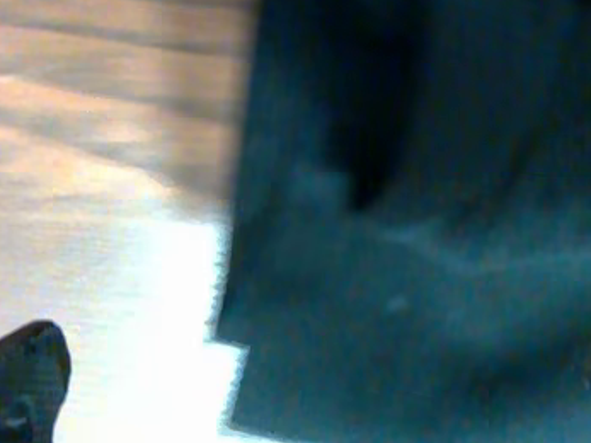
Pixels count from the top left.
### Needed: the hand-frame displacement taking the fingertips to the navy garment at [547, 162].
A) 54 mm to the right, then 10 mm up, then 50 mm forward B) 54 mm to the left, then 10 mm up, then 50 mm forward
A)

